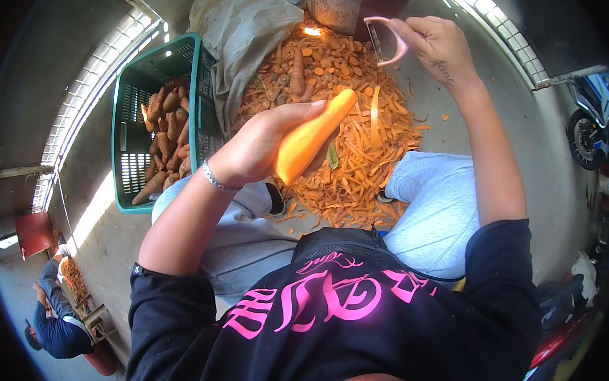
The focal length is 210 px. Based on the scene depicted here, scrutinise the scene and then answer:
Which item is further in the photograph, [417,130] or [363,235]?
[417,130]

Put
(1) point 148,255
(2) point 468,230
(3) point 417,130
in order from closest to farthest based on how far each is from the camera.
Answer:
1. (1) point 148,255
2. (2) point 468,230
3. (3) point 417,130

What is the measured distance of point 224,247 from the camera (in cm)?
32.3

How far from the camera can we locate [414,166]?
0.535m

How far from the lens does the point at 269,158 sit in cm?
18.1

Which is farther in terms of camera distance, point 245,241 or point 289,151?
point 245,241

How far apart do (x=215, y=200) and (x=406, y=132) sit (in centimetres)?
69.1

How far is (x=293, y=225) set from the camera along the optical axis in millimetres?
761

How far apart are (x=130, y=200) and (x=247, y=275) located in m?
0.501

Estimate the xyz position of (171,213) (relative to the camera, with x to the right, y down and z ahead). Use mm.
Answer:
(-156, 28, 209)

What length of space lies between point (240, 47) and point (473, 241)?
0.697 m

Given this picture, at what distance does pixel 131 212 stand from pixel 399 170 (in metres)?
0.818

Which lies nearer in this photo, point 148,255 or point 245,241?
point 148,255

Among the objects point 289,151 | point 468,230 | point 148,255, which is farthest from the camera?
point 468,230

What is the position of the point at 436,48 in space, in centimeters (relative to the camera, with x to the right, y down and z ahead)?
(14.8, -15.9, 16.1)

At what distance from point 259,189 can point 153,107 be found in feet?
1.604

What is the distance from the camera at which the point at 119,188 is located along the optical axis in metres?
0.468

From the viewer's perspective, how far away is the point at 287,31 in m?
0.542

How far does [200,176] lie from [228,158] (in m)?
0.042

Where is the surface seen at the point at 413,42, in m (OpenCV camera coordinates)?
(0.125, -0.170, 0.173)

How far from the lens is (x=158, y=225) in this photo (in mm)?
213

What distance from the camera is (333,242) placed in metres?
0.338

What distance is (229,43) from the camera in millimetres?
485
